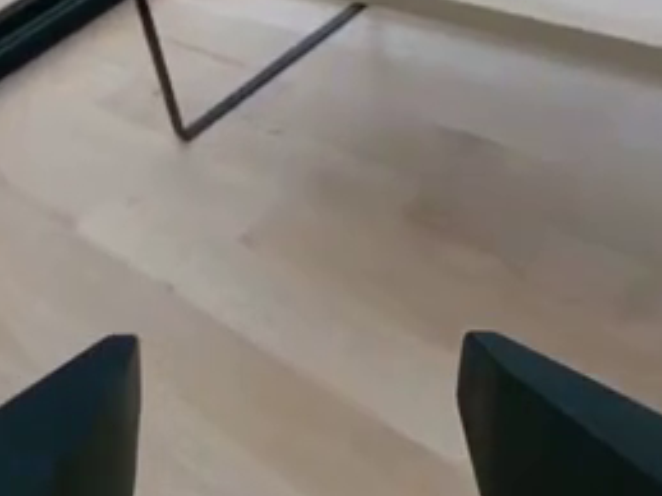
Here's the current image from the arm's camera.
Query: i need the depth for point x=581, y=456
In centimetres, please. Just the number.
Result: 8.0
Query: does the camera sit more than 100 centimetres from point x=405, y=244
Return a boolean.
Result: false
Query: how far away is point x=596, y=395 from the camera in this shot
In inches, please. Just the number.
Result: 3.4
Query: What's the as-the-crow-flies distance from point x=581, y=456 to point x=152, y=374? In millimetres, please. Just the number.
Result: 346
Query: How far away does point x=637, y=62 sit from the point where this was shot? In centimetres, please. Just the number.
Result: 29.0
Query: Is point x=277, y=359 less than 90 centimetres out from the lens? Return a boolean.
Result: true
